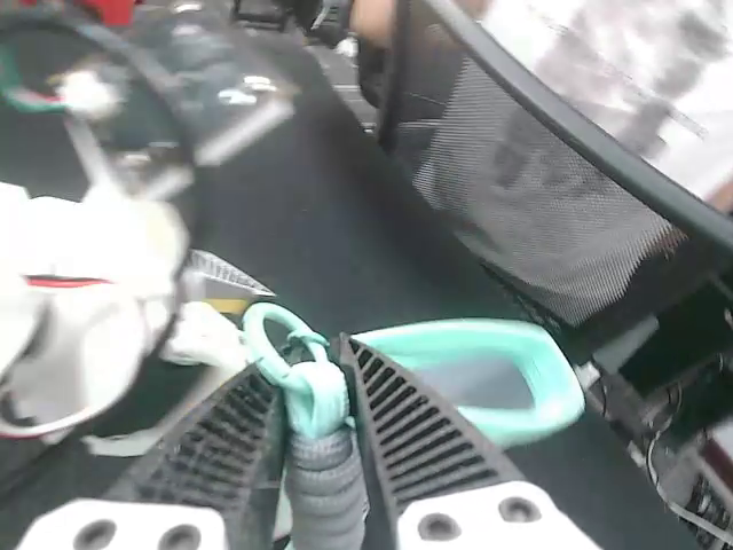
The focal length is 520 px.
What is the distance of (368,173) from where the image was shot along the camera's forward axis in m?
0.575

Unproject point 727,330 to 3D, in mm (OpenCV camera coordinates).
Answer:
(686, 116, 970)

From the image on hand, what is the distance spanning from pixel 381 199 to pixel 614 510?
353 mm

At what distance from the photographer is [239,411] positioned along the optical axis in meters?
0.100

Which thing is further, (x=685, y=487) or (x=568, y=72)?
(x=685, y=487)

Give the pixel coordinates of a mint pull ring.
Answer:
(272, 332)

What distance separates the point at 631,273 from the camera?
523 mm

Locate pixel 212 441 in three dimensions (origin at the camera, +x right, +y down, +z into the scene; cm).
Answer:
(-2.6, 3.1, 9.3)

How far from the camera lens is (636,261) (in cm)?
51.6

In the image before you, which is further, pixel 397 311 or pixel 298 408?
pixel 397 311

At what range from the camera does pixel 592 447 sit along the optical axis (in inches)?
18.05

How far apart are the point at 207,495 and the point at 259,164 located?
0.458 metres

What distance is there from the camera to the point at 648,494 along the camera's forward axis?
0.452 m

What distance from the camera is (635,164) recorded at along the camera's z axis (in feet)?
1.398

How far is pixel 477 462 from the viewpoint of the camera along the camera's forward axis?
87 mm

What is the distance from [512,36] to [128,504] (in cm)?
55.5

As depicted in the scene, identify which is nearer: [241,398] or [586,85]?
[241,398]

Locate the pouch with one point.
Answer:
(481,371)
